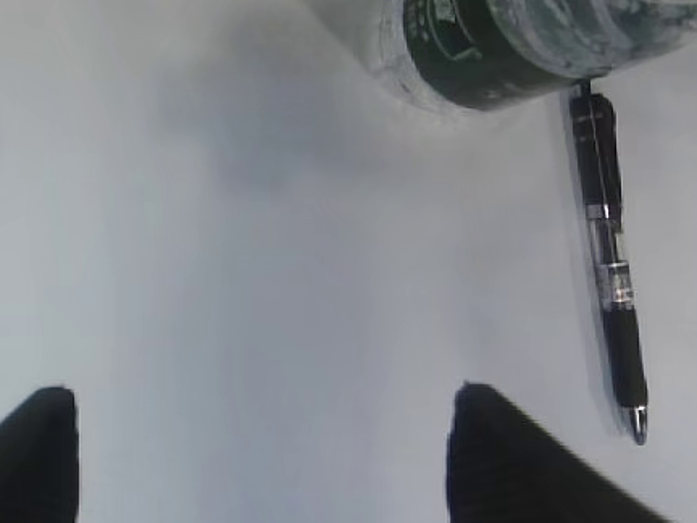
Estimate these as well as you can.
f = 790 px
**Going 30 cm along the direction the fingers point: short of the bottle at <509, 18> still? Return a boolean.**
False

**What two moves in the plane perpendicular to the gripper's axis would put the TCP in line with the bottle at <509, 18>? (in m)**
right by 0.066 / up by 0.050

